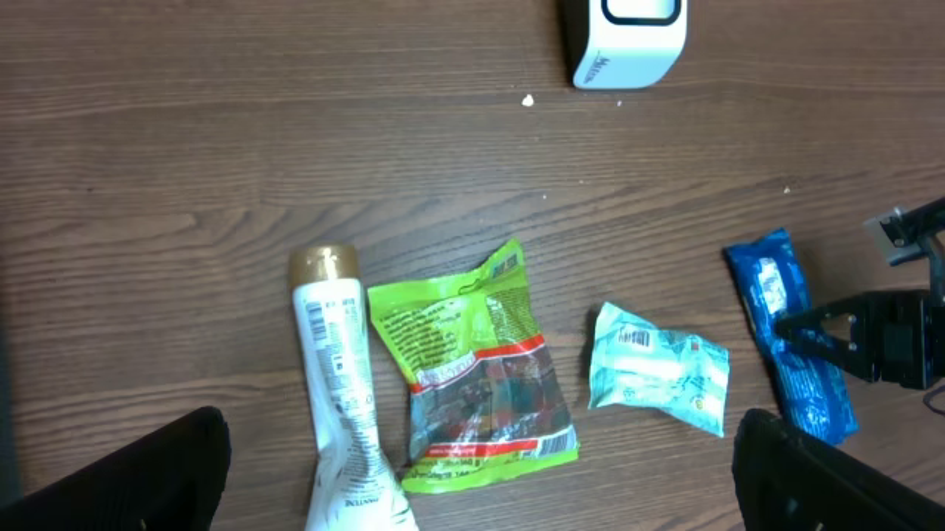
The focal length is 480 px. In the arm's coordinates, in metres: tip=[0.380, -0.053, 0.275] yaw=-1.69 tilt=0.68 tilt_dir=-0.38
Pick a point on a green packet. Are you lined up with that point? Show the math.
Green packet: pixel (493, 432)
Spot straight below the gripper: (397, 379)
Gap right in the image ≈ 0.069 m
Gap up in the image ≈ -0.036 m
Image right, in the arm's axes = (cos(yaw), sin(yaw)) = (cos(-1.69), sin(-1.69)) = (-0.119, -0.993)
Image up, in the arm's axes = (-sin(yaw), cos(yaw)) = (0.993, -0.119)
Move = gap right * image right + gap up * image up = 0.069 * (-0.119, -0.993) + (-0.036) * (0.993, -0.119) = (-0.044, -0.064) m
New position = tip + move = (0.380, -0.053) + (-0.044, -0.064) = (0.336, -0.117) m
Length of the move = sqrt((-0.044)^2 + (-0.064)^2) = 0.078 m
Lined up (within 0.02 m)? 0.078 >= 0.02, so no
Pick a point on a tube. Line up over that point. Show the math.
Tube: pixel (359, 500)
Spot straight below the gripper: (397, 379)
Gap right in the image ≈ -0.024 m
Gap up in the image ≈ -0.072 m
Image right, in the arm's axes = (cos(yaw), sin(yaw)) = (cos(-1.69), sin(-1.69)) = (-0.119, -0.993)
Image up, in the arm's axes = (-sin(yaw), cos(yaw)) = (0.993, -0.119)
Move = gap right * image right + gap up * image up = -0.024 * (-0.119, -0.993) + (-0.072) * (0.993, -0.119) = (-0.069, 0.032) m
New position = tip + move = (0.380, -0.053) + (-0.069, 0.032) = (0.311, -0.021) m
Length of the move = sqrt((-0.069)^2 + 0.032^2) = 0.076 m
Lined up already (within 0.02 m)? 0.076 >= 0.02, so no
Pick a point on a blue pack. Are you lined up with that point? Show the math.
Blue pack: pixel (765, 270)
Spot straight below the gripper: (397, 379)
Gap right in the image ≈ 0.314 m
Gap up in the image ≈ 0.093 m
Image right, in the arm's axes = (cos(yaw), sin(yaw)) = (cos(-1.69), sin(-1.69)) = (-0.119, -0.993)
Image up, in the arm's axes = (-sin(yaw), cos(yaw)) = (0.993, -0.119)
Move = gap right * image right + gap up * image up = 0.314 * (-0.119, -0.993) + 0.093 * (0.993, -0.119) = (0.055, -0.323) m
New position = tip + move = (0.380, -0.053) + (0.055, -0.323) = (0.435, -0.376) m
Length of the move = sqrt(0.055^2 + (-0.323)^2) = 0.328 m
Lined up (within 0.02 m)? 0.328 >= 0.02, so no
